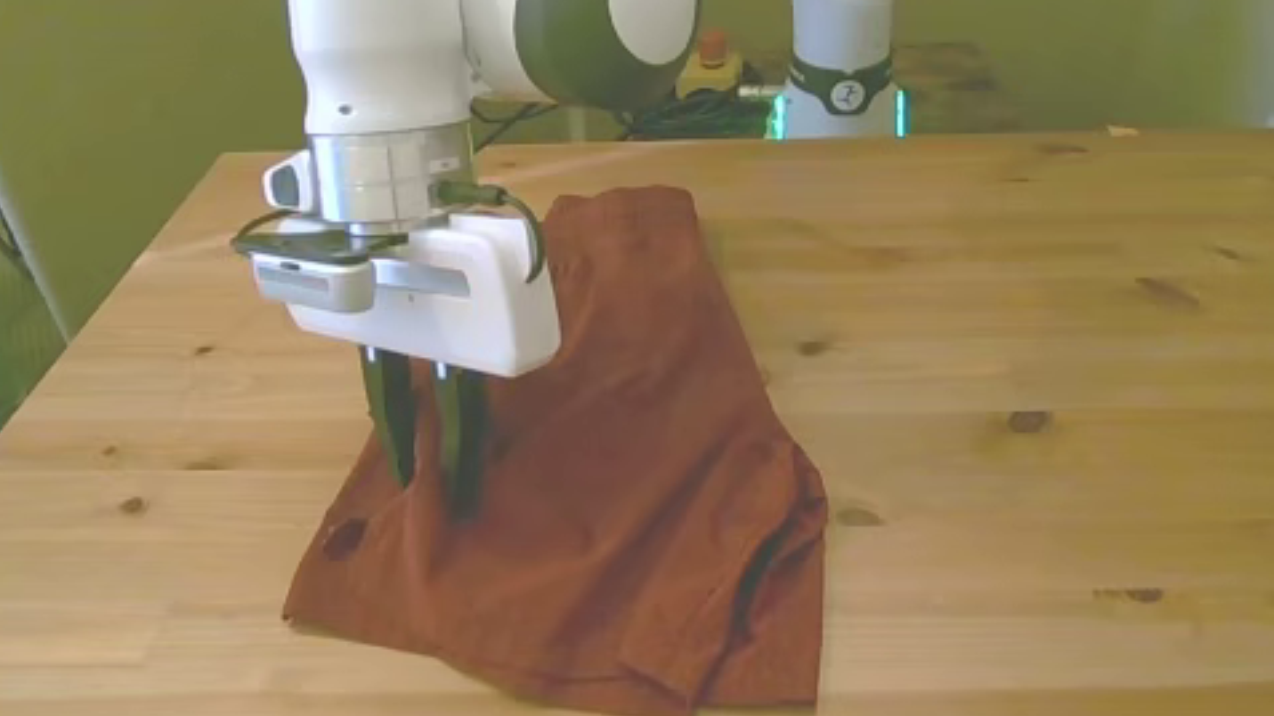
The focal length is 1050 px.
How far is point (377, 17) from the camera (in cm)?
51.7
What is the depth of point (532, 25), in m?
0.529
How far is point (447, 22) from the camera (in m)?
0.542
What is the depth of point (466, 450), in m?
0.590
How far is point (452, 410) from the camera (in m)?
0.573
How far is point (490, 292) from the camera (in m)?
0.522
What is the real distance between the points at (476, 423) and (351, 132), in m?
0.179
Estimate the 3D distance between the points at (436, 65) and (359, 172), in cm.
6.8
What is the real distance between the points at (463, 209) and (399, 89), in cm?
6.9
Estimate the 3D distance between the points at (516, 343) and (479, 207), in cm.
7.4
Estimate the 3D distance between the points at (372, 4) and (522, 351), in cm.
18.7
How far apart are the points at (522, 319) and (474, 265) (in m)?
0.036
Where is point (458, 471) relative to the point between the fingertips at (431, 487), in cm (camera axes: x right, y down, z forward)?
2.2, -1.6, -2.8
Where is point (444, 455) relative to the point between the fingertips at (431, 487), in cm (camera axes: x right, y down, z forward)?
1.6, -2.6, -3.3
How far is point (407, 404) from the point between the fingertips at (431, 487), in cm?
5.1
